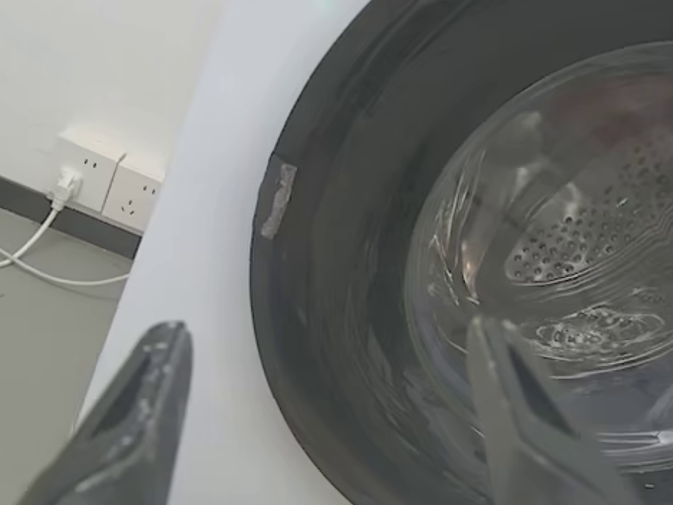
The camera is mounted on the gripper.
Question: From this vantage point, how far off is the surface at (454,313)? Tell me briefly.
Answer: The surface at (454,313) sits 50.6 centimeters from the camera.

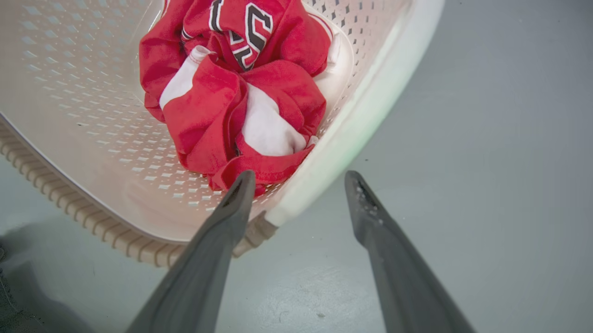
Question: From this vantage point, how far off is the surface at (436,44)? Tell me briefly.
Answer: The surface at (436,44) sits 27.9 centimeters from the camera.

